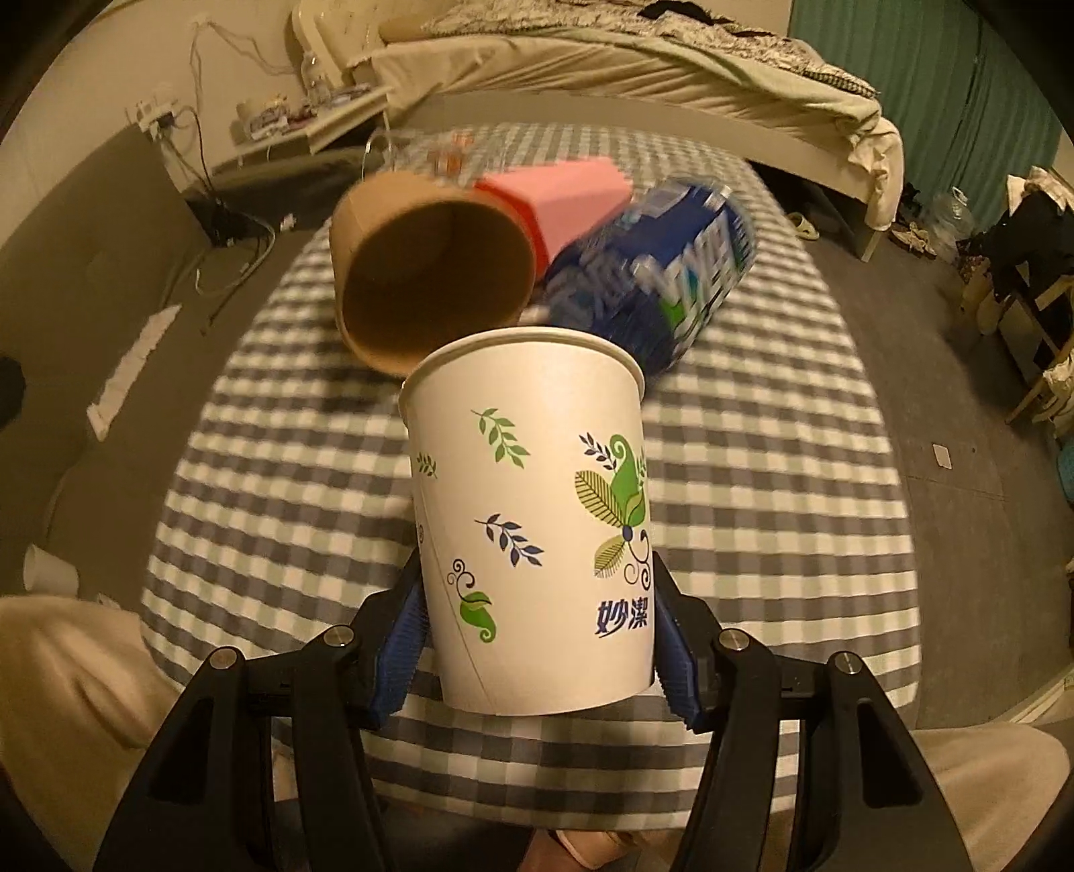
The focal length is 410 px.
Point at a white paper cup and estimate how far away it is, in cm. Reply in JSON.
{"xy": [538, 524], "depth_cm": 8.0}
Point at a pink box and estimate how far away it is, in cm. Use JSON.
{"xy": [564, 195], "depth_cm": 18.1}
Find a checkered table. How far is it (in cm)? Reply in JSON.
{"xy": [772, 470], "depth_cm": 16.3}
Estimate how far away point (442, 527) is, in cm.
8.6
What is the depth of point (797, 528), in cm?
15.0
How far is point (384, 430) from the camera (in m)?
0.177
